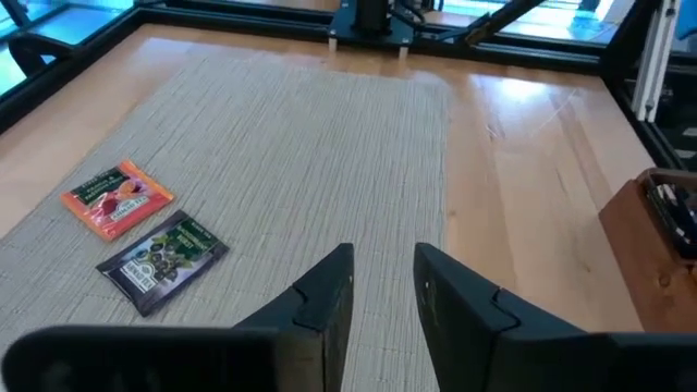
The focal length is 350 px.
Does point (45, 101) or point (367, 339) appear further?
point (45, 101)

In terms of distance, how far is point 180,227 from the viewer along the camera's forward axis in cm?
31.1

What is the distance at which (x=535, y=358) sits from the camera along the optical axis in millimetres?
47

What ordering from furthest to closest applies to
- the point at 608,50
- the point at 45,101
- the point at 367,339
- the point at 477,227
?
the point at 608,50 > the point at 45,101 > the point at 477,227 > the point at 367,339

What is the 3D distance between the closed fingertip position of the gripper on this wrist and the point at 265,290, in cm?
20.2

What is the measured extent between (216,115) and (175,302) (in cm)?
23.1

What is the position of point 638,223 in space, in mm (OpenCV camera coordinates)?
(233, 20, 284)

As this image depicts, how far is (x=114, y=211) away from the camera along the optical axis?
0.32 meters

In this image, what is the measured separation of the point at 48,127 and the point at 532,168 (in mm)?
538

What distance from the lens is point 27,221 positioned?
1.023 ft

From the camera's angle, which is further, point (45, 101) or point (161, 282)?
point (45, 101)

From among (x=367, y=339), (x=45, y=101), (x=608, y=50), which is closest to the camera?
(x=367, y=339)

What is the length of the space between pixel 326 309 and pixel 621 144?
0.49 metres

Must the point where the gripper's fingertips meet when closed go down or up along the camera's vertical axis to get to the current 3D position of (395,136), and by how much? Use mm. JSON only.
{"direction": "up", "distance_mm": 92}

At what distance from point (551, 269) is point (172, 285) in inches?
12.43

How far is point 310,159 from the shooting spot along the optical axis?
1.236 ft

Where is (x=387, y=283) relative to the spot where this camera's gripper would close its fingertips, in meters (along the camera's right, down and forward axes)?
(0.020, 0.051, 0.186)

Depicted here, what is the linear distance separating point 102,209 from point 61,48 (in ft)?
0.89

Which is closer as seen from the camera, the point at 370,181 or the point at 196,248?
the point at 196,248

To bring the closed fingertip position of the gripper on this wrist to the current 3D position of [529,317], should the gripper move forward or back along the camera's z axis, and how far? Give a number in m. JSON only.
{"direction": "back", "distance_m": 0.047}

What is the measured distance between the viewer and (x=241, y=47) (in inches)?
20.73

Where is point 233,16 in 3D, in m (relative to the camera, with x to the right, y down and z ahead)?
(-0.187, -0.290, 0.555)

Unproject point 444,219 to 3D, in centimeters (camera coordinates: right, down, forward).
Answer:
(8.8, 1.9, 33.3)

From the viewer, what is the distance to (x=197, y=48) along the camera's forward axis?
0.52 meters

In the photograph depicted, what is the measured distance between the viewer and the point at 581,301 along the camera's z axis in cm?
28.5

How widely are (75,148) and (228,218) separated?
0.20 metres

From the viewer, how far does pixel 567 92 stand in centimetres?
49.2
